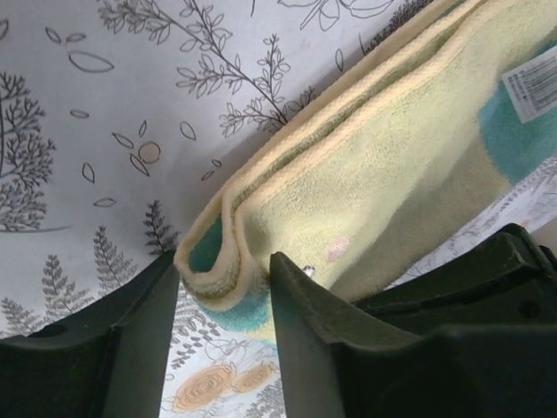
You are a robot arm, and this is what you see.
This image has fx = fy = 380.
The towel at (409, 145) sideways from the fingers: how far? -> 0.079m to the right
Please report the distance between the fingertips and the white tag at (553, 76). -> ~0.175m
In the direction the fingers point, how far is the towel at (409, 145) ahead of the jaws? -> ~0.044m
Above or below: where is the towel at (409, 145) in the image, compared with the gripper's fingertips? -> above
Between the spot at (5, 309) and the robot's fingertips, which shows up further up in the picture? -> the robot's fingertips
